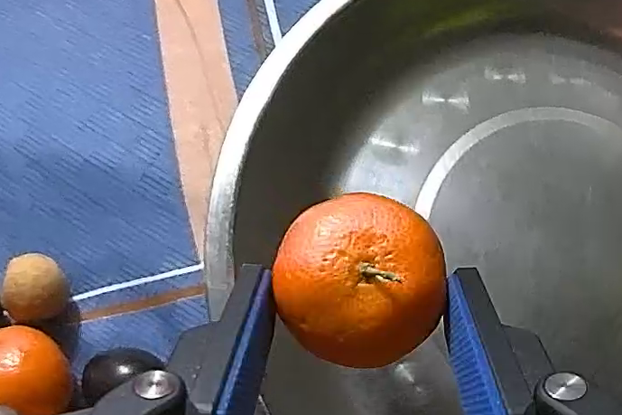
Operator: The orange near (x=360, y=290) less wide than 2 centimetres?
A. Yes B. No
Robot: B
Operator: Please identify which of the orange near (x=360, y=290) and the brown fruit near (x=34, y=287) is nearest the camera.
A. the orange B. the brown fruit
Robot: A
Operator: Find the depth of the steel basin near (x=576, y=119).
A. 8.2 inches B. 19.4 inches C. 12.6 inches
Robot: A
